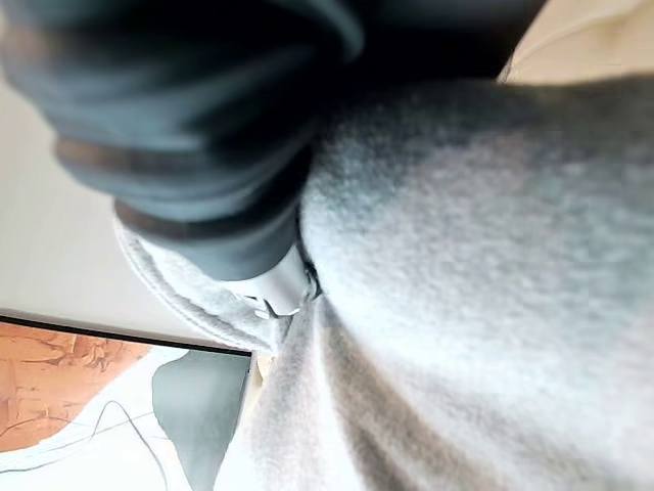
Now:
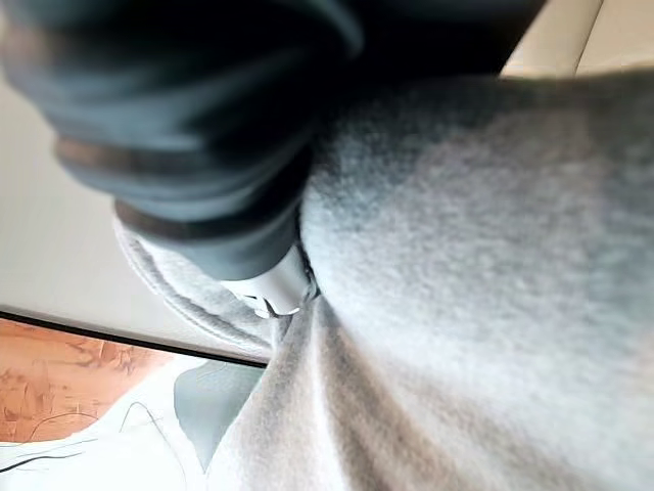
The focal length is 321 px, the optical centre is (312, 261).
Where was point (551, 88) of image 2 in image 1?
on the gripper
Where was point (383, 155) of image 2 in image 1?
moved
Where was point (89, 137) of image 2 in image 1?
on the gripper
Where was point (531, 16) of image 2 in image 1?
on the gripper
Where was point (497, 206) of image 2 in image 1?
moved
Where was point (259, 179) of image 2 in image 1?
on the gripper
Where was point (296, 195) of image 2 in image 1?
on the gripper
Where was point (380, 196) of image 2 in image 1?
moved
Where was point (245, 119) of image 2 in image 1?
on the gripper
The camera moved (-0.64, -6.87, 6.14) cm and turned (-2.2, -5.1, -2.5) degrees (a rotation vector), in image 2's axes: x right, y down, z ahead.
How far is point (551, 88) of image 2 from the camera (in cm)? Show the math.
Same point in image 1: it moves with the camera, so can't triangulate
Depth ≈ 6.1 cm
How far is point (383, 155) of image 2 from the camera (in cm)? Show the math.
Same point in image 1: it moved, so can't triangulate
Depth ≈ 8.0 cm
